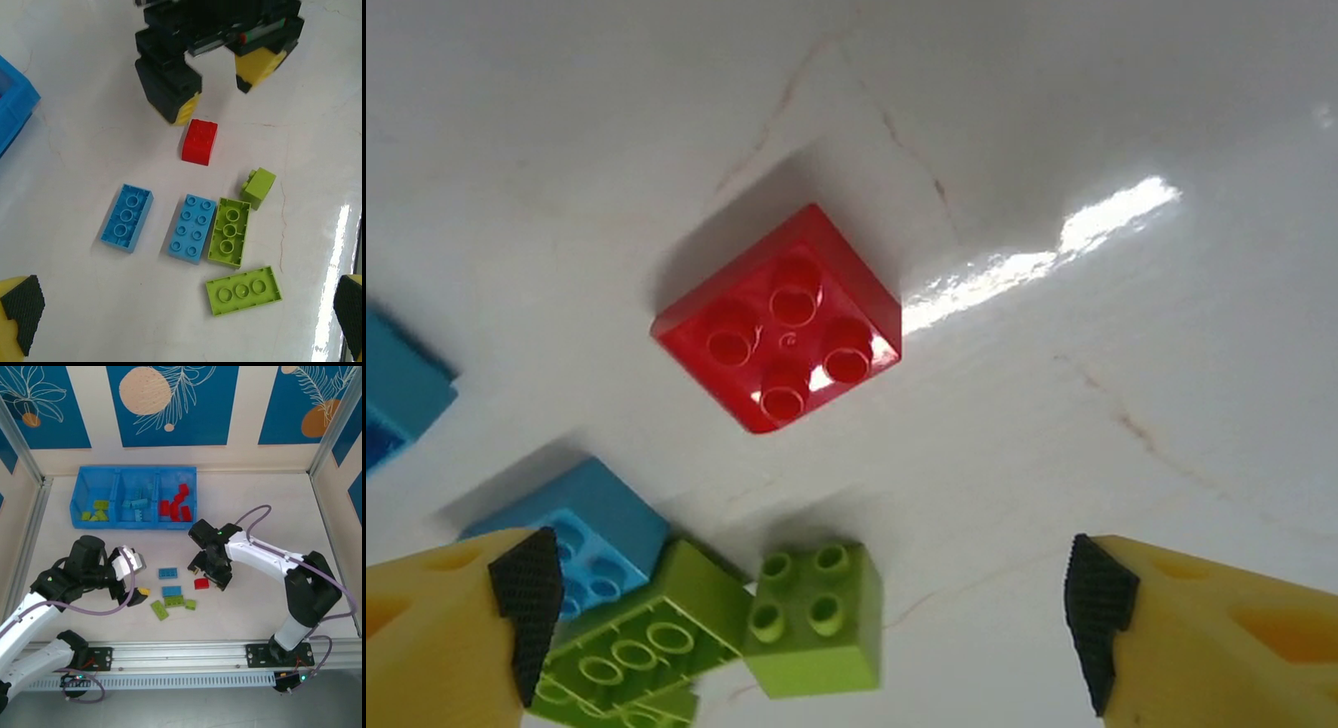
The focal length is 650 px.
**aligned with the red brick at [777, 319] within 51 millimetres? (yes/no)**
Yes.

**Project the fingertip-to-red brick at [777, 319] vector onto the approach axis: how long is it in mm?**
The remaining forward travel before the fingers are even with the red brick at [777, 319] is 39 millimetres.

